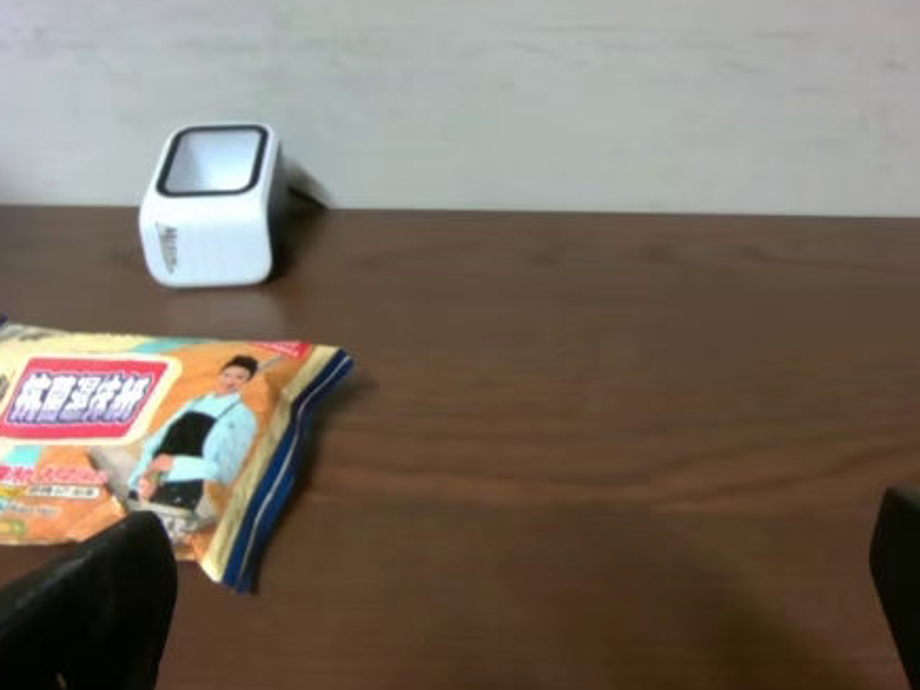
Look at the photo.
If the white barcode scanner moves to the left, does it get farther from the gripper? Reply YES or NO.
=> YES
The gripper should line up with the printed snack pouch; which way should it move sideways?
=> Left
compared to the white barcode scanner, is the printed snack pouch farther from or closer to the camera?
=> Closer
